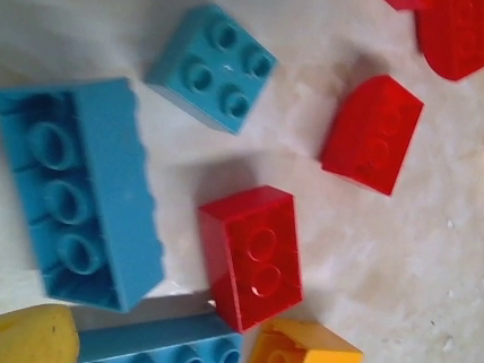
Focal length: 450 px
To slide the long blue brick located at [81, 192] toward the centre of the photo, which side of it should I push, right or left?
Left
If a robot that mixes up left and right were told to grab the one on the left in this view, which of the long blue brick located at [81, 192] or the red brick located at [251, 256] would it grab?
The red brick
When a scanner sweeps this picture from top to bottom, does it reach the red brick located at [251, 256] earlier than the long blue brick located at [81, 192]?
No
